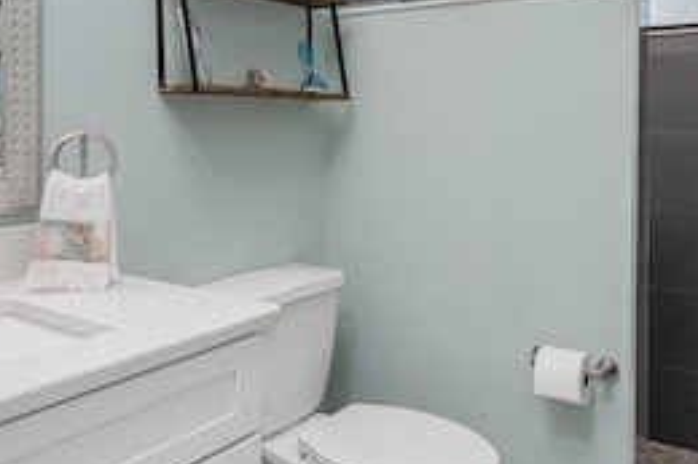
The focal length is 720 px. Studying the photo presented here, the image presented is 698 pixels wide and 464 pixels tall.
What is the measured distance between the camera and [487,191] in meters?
1.90

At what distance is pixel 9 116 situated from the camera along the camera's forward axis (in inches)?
52.9

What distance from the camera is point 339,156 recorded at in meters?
2.15

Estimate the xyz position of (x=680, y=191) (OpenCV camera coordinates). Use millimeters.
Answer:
(1192, -162, 2626)

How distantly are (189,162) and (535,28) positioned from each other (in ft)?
3.02

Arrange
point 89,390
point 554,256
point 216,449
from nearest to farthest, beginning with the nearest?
point 89,390
point 216,449
point 554,256

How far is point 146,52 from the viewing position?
5.23ft

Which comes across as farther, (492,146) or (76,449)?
(492,146)

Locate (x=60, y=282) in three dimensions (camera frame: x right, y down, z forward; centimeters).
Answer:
(-53, 8, 133)

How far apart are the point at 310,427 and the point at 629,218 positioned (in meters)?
0.89

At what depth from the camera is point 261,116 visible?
6.39 feet

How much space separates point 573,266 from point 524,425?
44 centimetres

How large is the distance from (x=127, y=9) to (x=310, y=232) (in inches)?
34.0

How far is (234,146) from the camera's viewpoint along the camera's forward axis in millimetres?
1878

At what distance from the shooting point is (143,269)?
1.67m

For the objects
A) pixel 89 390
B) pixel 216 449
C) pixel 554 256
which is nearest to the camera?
pixel 89 390

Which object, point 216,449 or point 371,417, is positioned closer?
point 216,449

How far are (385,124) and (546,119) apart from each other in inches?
18.6

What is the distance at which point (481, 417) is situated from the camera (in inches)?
79.0

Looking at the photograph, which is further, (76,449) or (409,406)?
(409,406)

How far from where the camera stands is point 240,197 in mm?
1906

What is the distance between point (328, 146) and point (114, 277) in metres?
0.95

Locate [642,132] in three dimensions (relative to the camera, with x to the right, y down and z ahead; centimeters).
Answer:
(69, -24, 170)
